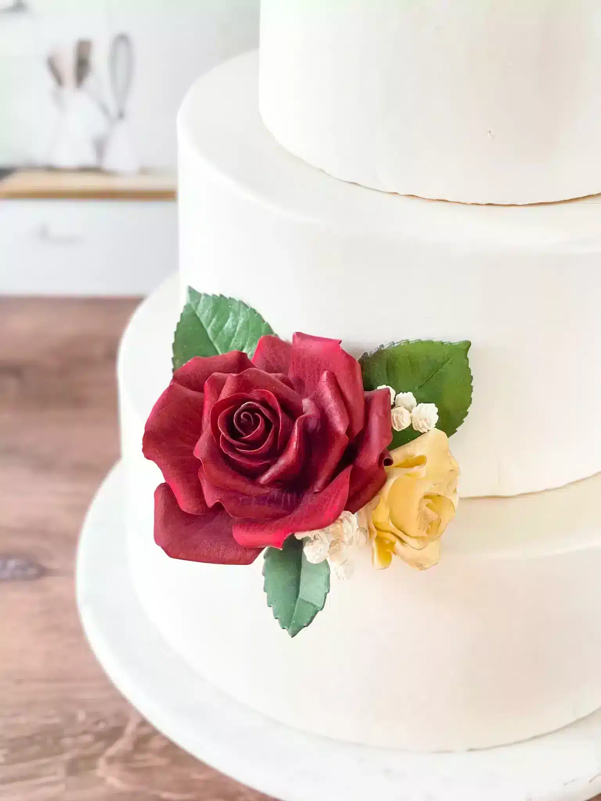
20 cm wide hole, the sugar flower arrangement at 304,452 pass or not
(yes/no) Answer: yes
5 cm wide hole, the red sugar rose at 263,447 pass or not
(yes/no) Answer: no
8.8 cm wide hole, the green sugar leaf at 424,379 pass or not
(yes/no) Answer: yes
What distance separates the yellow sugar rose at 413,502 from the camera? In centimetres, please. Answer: 47 cm
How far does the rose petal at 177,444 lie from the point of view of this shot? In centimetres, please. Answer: 48 cm
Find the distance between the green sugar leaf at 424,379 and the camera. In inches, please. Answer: 19 in
